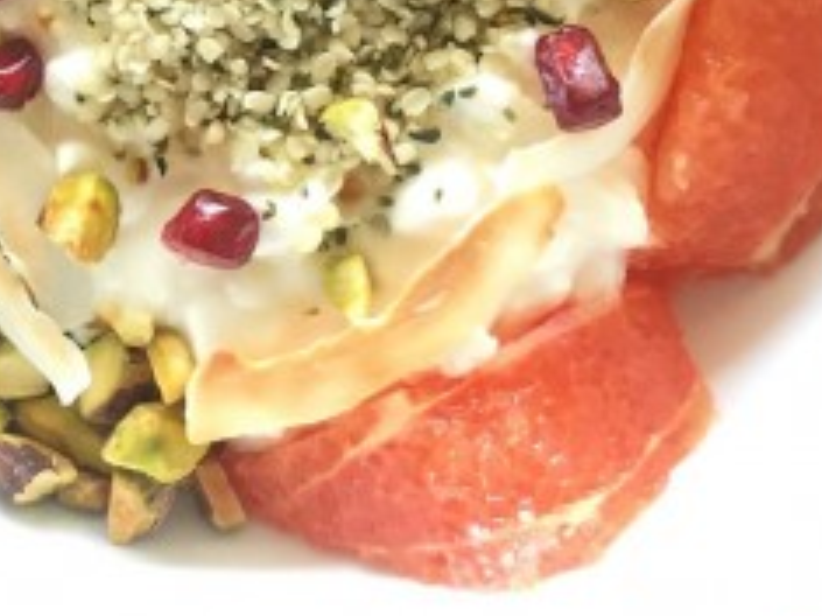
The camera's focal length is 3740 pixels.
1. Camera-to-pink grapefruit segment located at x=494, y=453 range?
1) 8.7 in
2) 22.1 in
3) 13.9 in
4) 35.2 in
3
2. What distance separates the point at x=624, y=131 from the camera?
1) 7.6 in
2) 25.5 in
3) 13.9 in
3
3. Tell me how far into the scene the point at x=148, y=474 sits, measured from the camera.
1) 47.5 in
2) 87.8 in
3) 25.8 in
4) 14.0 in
4
